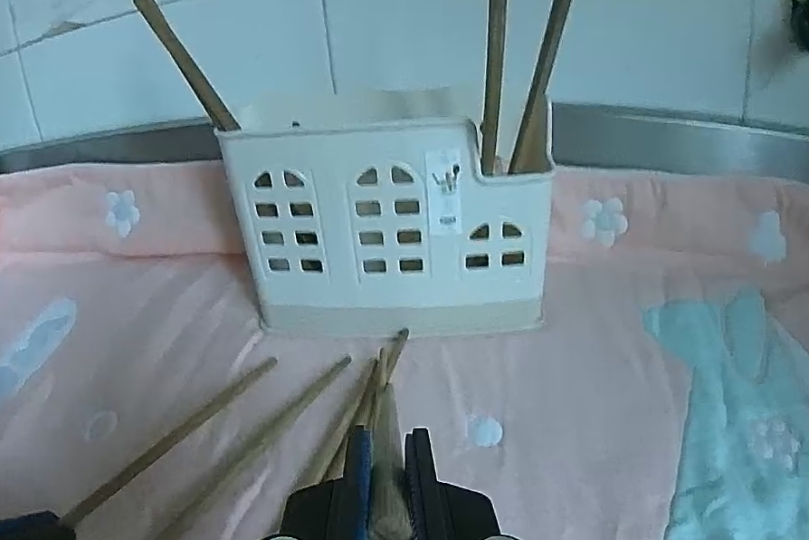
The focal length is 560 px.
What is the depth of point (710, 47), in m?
0.335
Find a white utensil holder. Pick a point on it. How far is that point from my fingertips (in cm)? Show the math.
Where the fingertips would meet: pixel (385, 458), depth ~ 12.9 cm
White utensil holder: pixel (374, 222), depth ~ 31.8 cm
Ahead = object depth - fingertip depth = 31.8 - 12.9 = 18.9 cm
Right of the fingertips ~ -0.5 cm
Down from the fingertips ~ -8.4 cm
Distance = sqrt(ahead**2 + right**2 + down**2) = sqrt(18.9**2 + (-0.5)**2 + (-8.4)**2) = 20.7 cm
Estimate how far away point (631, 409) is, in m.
0.290
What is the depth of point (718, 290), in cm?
36.9
